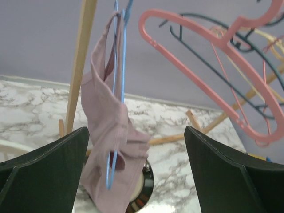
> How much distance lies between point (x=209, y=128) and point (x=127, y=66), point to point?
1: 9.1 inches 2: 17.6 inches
2
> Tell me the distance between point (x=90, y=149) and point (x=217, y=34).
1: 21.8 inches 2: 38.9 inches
1
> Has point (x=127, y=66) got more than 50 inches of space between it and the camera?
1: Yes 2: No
2
